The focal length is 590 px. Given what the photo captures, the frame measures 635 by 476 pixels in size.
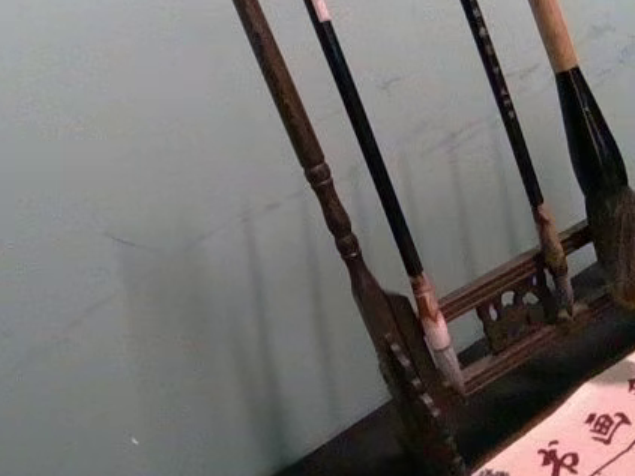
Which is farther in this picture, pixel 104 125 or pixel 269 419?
pixel 269 419

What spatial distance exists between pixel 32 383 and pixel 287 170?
0.209 meters

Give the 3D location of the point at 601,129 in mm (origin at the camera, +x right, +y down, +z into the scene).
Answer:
(143, -54, 296)

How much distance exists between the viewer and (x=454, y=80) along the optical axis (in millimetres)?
427

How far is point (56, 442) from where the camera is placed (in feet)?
1.237

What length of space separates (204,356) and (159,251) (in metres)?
0.078

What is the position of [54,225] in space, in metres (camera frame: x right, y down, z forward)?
(-0.159, -0.007, 0.354)

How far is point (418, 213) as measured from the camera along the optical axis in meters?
0.434

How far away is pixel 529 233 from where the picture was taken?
1.526 feet

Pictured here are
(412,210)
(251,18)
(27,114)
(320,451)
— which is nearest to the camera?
(251,18)

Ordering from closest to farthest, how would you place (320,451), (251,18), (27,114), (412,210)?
(251,18)
(27,114)
(320,451)
(412,210)

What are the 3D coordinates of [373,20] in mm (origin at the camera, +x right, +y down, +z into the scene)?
(38, -150, 399)

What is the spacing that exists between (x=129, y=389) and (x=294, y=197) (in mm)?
166

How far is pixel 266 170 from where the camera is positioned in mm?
392

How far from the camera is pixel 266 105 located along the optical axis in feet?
1.262

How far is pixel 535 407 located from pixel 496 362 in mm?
40

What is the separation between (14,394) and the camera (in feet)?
1.194

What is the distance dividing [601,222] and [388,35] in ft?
0.632

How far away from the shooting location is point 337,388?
432mm

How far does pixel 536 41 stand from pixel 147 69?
28.8 centimetres

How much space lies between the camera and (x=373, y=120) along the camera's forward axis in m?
0.411

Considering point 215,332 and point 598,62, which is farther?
point 598,62

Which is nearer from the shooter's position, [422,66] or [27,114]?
[27,114]
